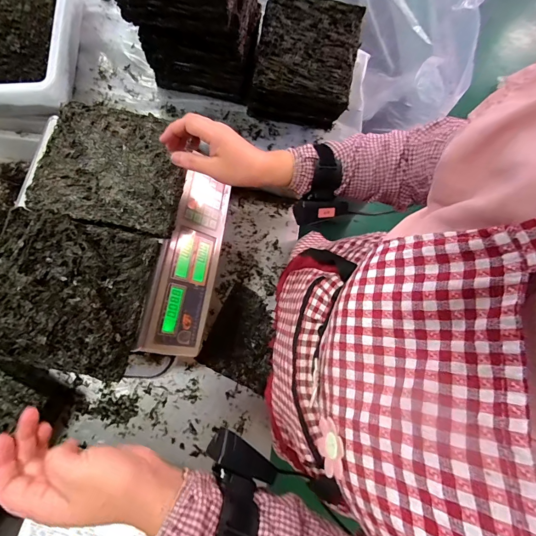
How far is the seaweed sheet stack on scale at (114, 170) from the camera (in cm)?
47.7
